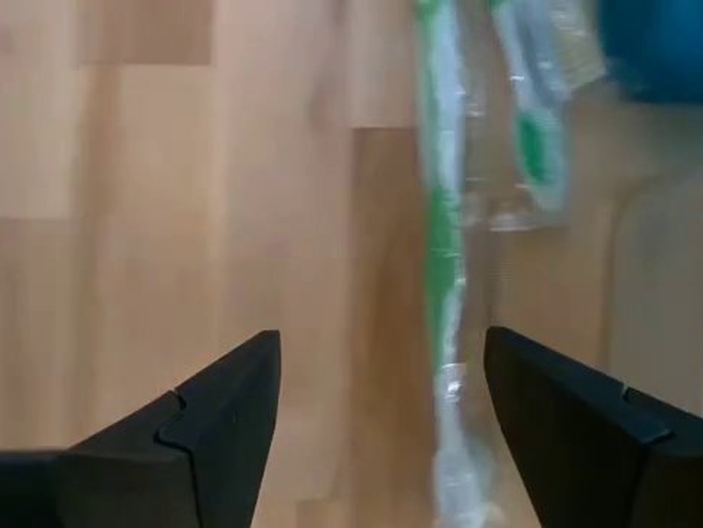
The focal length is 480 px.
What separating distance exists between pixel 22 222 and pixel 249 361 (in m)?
0.110

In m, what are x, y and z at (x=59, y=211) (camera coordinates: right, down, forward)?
(-0.092, -0.016, 0.147)

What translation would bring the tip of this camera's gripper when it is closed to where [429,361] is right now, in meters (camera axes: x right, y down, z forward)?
(0.016, 0.013, 0.042)

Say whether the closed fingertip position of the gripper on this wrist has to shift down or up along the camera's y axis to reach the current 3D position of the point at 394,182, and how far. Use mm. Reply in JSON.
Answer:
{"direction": "up", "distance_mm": 44}

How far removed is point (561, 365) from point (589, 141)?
101 mm

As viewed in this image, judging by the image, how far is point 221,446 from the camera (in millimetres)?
67

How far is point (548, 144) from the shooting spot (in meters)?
0.151

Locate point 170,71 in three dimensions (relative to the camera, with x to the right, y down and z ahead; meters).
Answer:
(-0.057, -0.061, 0.149)

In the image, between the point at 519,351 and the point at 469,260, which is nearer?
the point at 519,351

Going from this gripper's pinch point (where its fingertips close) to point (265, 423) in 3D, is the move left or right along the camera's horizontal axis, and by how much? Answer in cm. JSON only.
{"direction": "left", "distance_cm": 2.6}

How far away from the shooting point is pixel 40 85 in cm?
14.7

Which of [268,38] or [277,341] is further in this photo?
[268,38]

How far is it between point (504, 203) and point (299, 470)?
4.24 inches

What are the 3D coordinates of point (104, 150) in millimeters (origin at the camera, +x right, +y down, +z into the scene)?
(-78, -36, 148)

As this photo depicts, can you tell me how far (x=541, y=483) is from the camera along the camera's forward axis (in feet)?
0.270

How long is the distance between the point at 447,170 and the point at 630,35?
0.062m

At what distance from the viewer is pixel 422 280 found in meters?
0.151

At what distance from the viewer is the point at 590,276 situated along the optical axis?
0.503ft

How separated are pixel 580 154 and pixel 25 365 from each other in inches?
7.51

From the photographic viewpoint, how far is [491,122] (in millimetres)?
153

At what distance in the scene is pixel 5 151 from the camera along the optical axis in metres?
0.147

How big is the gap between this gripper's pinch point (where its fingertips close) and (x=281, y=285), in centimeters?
5.2

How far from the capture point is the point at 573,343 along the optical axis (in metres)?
0.153

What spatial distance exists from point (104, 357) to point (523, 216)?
0.463ft

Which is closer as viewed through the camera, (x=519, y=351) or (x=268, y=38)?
(x=519, y=351)
